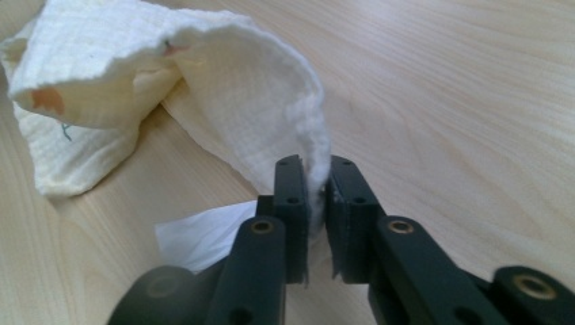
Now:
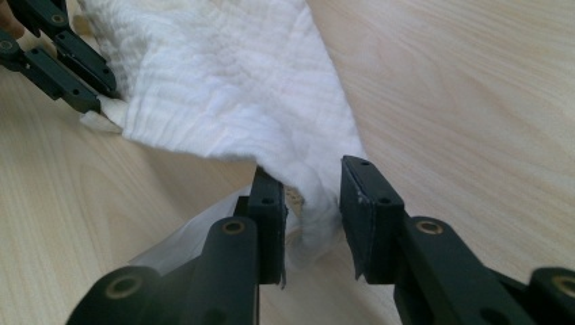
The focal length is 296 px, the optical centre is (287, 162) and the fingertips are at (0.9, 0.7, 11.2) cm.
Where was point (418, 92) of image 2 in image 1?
[387, 147]
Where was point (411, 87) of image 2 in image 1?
[380, 141]
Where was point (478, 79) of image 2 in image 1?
[443, 134]
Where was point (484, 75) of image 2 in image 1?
[449, 130]
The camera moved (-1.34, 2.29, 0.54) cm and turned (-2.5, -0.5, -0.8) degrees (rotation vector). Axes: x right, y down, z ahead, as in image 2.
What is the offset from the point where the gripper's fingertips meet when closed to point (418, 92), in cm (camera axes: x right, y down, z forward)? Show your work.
Match in image 1: (387, 147)
Lens distortion: small
Corrected for the turn = (387, 147) rotated by (2.5, 0.5, 0.8) degrees = (390, 135)
Disparity in y = 135 - 92 = 43 px
Pixels from centre = 135 - 162 = -27 px
Depth = (focal length * move down - pixels from centre * move ahead) / disparity = (296 * 2.29 - (-27) * 0.54) / 43 = (677.84 - (-14.58)) / 43 = 692.42 / 43 = 16.1 cm
Right of the camera = (x - centre x) * depth / focal length = (418 - 287) * 16.1 / 296 = 7.1 cm
Down from the camera = (y - centre y) * depth / focal length = (92 - 162) * 16.1 / 296 = -3.8 cm
Offset = (right, down, depth) - fingertips = (7.1, -3.8, 16.1) - (0.9, 0.7, 11.2) = (6.2, -4.5, 4.9) cm
Between the fingers? no
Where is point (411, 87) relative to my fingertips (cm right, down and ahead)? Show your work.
Match in image 1: (380, 141)
Lens distortion: small
Corrected for the turn = (380, 141) rotated by (2.5, 0.5, 0.8) degrees = (384, 129)
Disparity in y = 129 - 87 = 42 px
Pixels from centre = 129 - 162 = -33 px
Depth = (focal length * move down - pixels from centre * move ahead) / disparity = (296 * 2.29 - (-33) * 0.54) / 42 = (677.84 - (-17.82)) / 42 = 695.66 / 42 = 16.6 cm
Right of the camera = (x - centre x) * depth / focal length = (411 - 287) * 16.6 / 296 = 7.0 cm
Down from the camera = (y - centre y) * depth / focal length = (87 - 162) * 16.6 / 296 = -4.2 cm
Offset = (right, down, depth) - fingertips = (7.0, -4.2, 16.6) - (0.9, 0.7, 11.2) = (6.1, -4.9, 5.4) cm
Between the fingers? no
